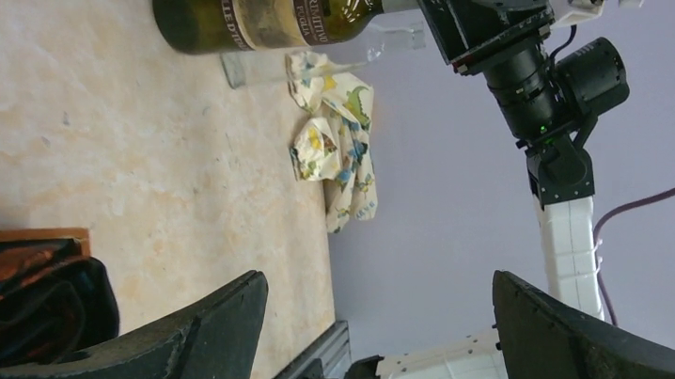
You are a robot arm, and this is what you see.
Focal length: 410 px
Tell me the along-axis distance from the gripper's tips to the wine bottle at (203, 25).
Answer: 0.325 m.
Is the wine bottle at (203, 25) positioned to the left or right of the gripper in this frame?
Answer: Left.
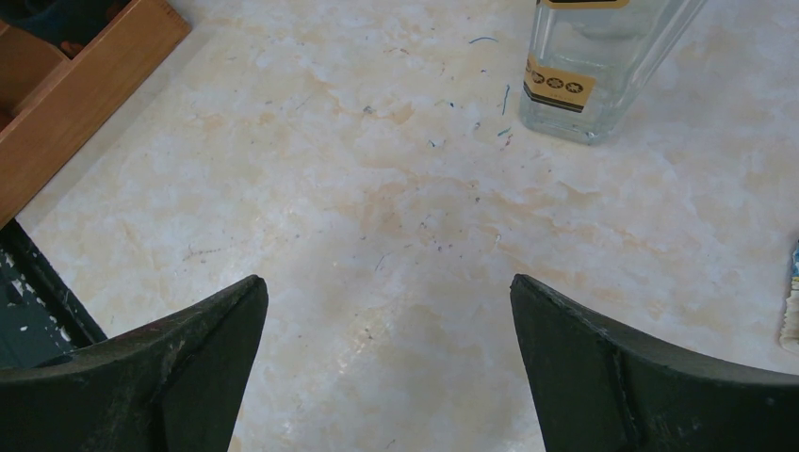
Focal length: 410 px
Tell me the along-axis distance from the gripper's tips to the wooden tray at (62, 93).
Answer: 0.210 m.
Is the labelled bottle positioned to the left or right of the gripper in this frame?
Answer: Right.
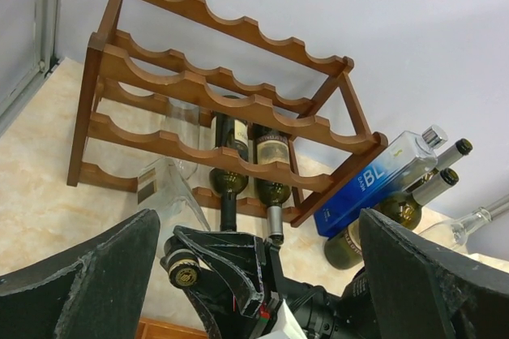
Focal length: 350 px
Tell me the along-axis distance from the gripper's tips to the wine rack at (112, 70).
Answer: 0.267 m.
Is the wine rack positioned to the left or right of the gripper in this frame?
Answer: Left.
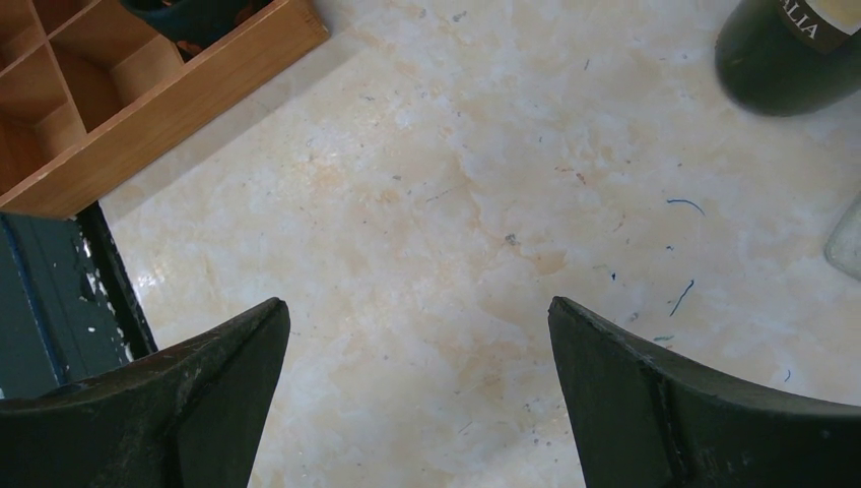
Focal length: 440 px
Tell me the along-axis distance from the gripper's tips to the wooden compartment tray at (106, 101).
Answer: 0.213 m.
Is the wine bottle positioned to the left or right of the gripper in this frame?
Answer: Right.
